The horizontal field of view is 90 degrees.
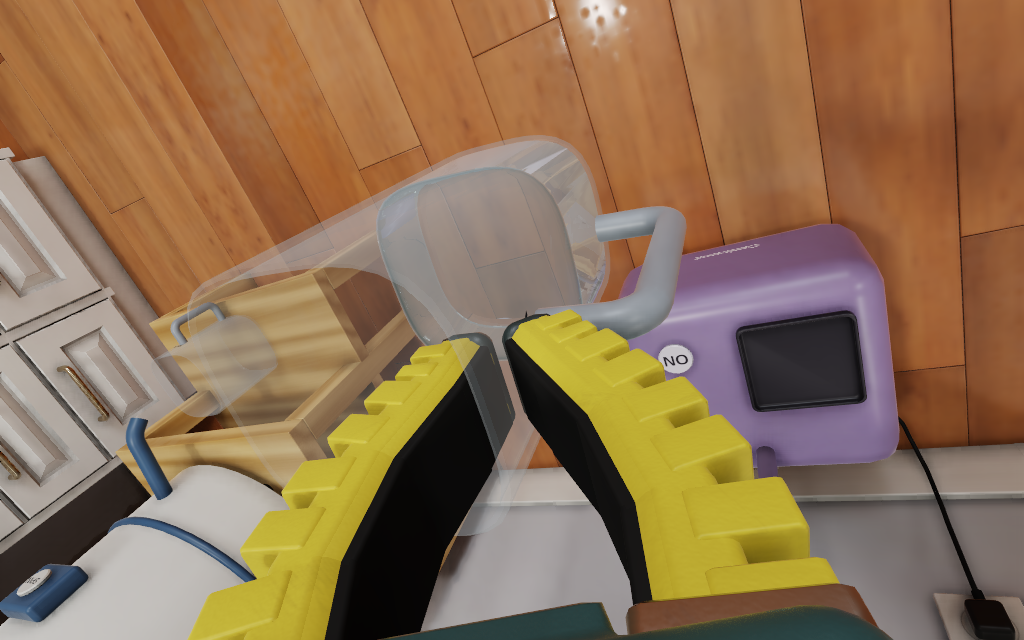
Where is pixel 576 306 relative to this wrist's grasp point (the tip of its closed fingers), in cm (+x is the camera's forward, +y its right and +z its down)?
(0.9, 1.9, -1.9)

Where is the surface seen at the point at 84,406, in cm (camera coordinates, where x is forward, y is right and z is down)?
(110.7, -92.0, 18.6)

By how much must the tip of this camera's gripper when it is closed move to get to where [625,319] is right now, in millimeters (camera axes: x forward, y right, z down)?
(1, 32, -15)

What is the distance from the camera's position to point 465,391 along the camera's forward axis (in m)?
0.118

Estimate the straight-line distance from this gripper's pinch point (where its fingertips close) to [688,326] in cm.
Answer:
55.7

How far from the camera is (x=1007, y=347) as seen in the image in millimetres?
726

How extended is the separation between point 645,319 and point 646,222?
8.6 cm

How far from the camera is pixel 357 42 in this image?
814 millimetres

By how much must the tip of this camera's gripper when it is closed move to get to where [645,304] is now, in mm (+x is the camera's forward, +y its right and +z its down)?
(2, 38, -19)

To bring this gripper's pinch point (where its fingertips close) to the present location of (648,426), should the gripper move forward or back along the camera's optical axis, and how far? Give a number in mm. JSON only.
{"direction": "back", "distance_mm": 55}

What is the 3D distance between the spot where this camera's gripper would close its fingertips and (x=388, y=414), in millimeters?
40

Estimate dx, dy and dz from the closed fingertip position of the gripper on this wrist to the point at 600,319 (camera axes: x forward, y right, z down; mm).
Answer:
(3, 25, -15)

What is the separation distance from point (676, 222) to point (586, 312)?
0.073 meters

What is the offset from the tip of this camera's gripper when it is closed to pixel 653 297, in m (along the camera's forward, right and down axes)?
(0.004, 0.040, -0.021)

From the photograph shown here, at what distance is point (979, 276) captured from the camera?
69.5 centimetres

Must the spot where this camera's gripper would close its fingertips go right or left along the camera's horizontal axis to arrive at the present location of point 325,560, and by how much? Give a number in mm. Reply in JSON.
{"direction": "left", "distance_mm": 27}

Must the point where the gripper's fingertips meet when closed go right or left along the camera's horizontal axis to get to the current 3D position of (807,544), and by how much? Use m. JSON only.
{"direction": "right", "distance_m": 0.036}

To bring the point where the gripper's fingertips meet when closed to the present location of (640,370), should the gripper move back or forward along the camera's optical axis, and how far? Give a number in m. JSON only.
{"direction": "back", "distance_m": 0.042}

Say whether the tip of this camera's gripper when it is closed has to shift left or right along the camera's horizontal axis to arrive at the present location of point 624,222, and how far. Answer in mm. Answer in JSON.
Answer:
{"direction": "right", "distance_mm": 48}
